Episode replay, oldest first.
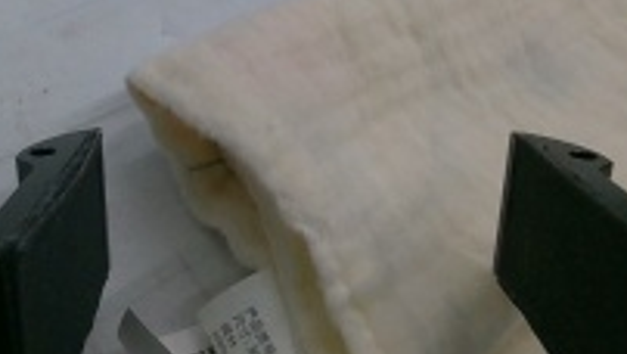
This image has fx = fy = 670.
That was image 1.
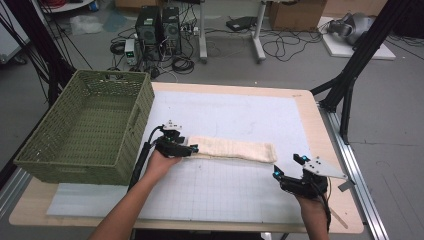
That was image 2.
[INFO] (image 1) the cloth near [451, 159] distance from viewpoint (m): 0.12
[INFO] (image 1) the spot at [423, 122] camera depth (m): 0.13
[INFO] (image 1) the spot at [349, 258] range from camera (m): 0.09
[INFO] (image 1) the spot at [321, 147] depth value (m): 0.11
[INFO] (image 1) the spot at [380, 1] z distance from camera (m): 0.13
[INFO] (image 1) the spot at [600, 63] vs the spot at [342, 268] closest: spot at [342, 268]
